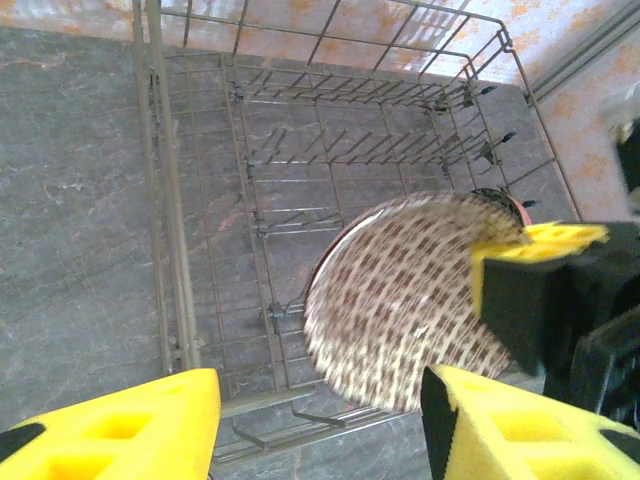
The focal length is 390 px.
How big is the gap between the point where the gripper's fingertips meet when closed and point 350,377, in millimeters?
125

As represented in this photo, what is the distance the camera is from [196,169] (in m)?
0.493

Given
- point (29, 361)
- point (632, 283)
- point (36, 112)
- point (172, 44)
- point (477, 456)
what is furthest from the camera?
point (172, 44)

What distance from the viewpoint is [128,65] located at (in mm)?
509

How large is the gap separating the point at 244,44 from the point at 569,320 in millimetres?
572

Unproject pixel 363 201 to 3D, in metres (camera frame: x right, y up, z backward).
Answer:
(0.069, 0.057, -0.567)

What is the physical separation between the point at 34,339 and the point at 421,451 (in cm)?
43.7

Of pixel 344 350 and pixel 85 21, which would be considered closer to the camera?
pixel 344 350

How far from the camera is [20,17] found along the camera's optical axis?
472 millimetres

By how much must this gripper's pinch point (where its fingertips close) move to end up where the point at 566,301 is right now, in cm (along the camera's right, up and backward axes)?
(9.7, 1.1, -5.8)

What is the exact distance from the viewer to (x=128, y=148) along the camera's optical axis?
18.49 inches

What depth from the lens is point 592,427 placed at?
6.3 centimetres

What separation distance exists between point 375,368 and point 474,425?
0.161 m

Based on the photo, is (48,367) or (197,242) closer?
(48,367)

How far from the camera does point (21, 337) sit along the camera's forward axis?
36.9 centimetres

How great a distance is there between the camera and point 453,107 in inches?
27.67

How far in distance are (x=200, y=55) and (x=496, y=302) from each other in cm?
53.5

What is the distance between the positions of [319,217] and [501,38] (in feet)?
1.397

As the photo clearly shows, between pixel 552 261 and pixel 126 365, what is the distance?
15.26 inches

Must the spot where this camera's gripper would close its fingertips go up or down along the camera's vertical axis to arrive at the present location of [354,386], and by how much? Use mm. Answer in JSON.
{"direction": "down", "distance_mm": 43}

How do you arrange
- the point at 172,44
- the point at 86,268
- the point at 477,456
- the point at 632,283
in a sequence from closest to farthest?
1. the point at 477,456
2. the point at 632,283
3. the point at 86,268
4. the point at 172,44

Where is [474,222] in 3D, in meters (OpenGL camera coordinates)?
(0.080, 0.009, -0.197)

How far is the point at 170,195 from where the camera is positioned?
0.226 meters

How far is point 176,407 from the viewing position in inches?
2.81

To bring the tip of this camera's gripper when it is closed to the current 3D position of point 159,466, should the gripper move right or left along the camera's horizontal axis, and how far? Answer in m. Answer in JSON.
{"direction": "left", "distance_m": 0.026}

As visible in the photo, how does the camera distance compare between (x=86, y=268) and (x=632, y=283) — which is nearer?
(x=632, y=283)

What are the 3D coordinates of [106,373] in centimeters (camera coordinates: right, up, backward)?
(-20.5, -13.0, -38.4)
